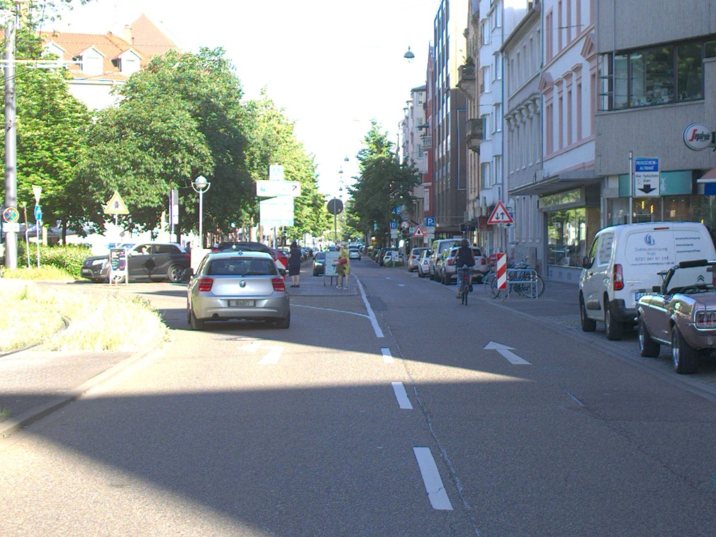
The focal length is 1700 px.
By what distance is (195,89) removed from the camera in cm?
7434

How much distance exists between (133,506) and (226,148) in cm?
6347

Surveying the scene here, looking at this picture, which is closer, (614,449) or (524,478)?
(524,478)

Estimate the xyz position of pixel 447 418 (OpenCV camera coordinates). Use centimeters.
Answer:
(78, 131, 1495)

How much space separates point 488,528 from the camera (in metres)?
9.32

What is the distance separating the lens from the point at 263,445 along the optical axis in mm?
12846

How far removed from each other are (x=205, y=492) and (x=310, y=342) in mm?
15222

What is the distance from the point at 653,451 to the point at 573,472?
150 cm

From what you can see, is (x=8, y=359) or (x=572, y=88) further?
(x=572, y=88)

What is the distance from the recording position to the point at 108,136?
245ft

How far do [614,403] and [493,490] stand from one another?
6.12 metres

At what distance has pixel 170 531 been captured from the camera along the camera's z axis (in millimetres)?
8966

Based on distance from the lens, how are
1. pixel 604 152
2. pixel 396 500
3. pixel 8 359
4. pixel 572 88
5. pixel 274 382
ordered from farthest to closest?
pixel 572 88
pixel 604 152
pixel 8 359
pixel 274 382
pixel 396 500

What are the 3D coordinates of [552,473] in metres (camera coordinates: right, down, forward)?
(1.32, 1.38, 11.53)

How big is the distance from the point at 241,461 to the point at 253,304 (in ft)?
57.4

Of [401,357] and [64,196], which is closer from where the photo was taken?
[401,357]

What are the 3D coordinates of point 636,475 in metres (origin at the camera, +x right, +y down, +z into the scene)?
(1.89, 1.40, 11.53)

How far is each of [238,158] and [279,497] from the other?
67391 millimetres

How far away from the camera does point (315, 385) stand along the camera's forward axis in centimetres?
1809

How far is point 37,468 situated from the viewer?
11411mm

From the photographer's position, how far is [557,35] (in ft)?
247

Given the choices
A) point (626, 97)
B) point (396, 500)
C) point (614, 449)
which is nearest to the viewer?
point (396, 500)

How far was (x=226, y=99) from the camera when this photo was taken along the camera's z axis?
245ft
